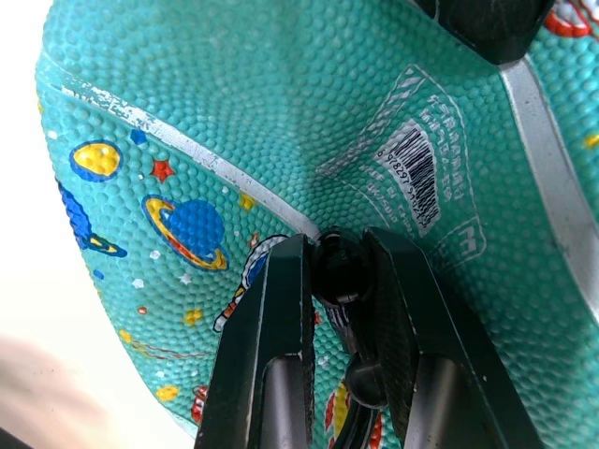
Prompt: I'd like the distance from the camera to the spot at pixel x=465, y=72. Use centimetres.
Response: 6.7 cm

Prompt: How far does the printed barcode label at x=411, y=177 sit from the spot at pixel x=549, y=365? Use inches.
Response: 1.8 in

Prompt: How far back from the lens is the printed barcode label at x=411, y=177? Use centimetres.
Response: 8.6 cm

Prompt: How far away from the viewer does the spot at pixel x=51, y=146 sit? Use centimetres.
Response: 7.4 cm

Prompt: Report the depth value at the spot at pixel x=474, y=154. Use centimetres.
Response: 7.0 cm

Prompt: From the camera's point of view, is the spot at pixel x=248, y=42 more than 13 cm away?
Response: nope

